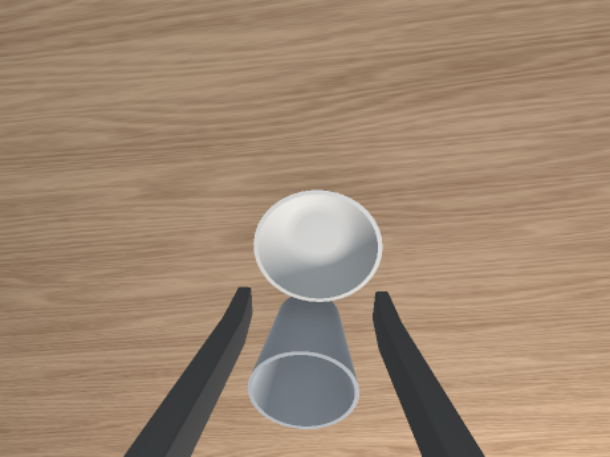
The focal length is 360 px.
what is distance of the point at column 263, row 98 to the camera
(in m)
About 0.235 meters

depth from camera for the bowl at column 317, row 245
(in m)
About 0.277 meters

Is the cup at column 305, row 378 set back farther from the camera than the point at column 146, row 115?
Yes

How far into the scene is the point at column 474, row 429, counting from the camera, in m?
About 0.369 meters

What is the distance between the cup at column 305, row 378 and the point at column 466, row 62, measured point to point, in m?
About 0.254 meters

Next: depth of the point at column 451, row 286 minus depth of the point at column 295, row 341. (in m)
About 0.051 meters

